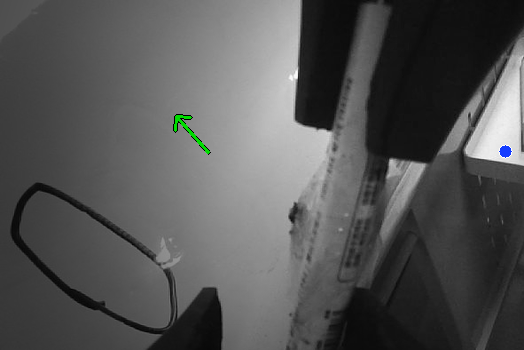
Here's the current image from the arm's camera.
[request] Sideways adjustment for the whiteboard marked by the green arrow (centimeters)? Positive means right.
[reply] -5.3
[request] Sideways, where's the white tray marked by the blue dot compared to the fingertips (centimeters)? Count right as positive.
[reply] +22.8
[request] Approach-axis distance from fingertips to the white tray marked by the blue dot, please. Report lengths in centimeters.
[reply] 33.1
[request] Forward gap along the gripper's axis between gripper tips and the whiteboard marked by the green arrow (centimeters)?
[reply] 12.7
